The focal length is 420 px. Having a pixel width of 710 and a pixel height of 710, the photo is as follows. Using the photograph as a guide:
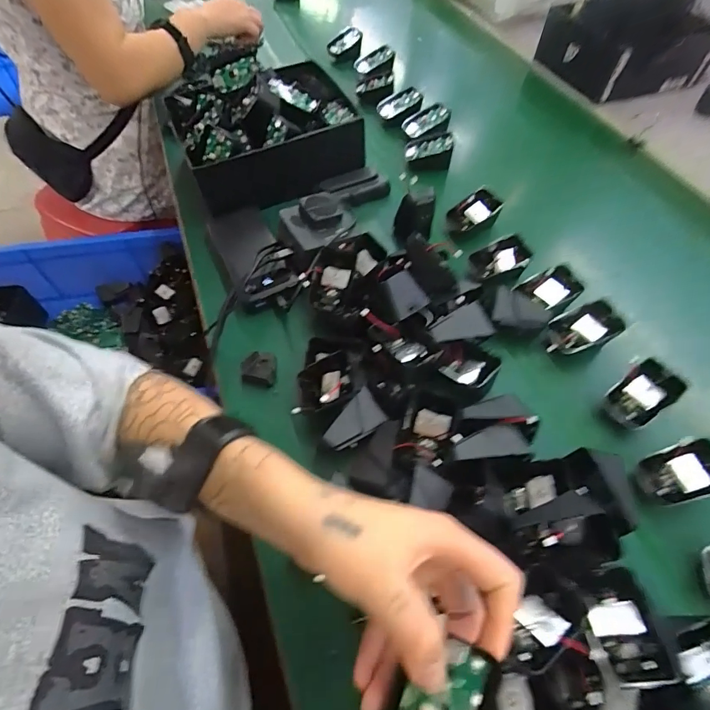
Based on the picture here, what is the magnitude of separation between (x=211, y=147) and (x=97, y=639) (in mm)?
507

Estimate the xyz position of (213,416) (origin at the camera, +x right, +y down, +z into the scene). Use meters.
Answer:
(-0.103, 0.045, 0.308)

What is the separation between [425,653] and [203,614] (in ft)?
0.807

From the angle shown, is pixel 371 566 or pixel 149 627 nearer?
pixel 371 566

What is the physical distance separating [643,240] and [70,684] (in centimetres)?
105.2

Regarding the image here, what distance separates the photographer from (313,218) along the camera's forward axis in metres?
0.481

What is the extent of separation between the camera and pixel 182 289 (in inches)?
30.54

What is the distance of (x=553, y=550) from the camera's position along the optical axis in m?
0.313

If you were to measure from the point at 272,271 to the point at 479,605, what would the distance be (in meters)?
0.385

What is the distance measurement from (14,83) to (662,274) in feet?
5.399

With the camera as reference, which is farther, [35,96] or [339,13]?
[339,13]

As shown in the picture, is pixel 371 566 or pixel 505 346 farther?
pixel 505 346

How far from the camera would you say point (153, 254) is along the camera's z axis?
2.794 feet

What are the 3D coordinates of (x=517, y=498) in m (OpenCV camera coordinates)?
(0.140, 0.124, 0.365)

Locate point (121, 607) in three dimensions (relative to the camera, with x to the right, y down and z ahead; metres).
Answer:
(-0.121, 0.131, 0.220)

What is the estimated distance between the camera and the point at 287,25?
39.37 inches

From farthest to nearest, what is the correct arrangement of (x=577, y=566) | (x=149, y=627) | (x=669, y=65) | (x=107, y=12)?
(x=669, y=65) > (x=107, y=12) > (x=577, y=566) > (x=149, y=627)

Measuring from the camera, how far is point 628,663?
27.2cm

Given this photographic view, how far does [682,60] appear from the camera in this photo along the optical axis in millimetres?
741

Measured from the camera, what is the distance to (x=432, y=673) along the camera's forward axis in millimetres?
189

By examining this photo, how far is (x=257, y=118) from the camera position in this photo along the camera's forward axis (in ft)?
1.783

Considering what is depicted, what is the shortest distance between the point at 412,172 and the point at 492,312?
12.50 inches

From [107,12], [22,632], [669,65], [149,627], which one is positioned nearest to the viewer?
[22,632]
